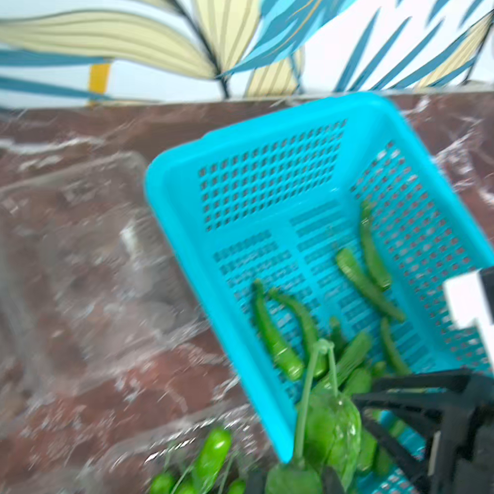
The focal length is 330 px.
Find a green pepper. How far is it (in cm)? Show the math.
Location: (348, 263)
Edges: (338, 252), (395, 319)
Size in pixels = √((395 − 338)² + (319 − 252)²) = 88 px
Real size ≈ 9.6 cm
Depth = focal length × real size ÷ size in pixels = 330 × 9.6 ÷ 88 = 36.0 cm
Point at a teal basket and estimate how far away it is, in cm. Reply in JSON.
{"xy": [255, 195], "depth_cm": 35.2}
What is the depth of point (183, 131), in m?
0.399
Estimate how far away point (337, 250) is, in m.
0.402
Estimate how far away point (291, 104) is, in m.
0.457
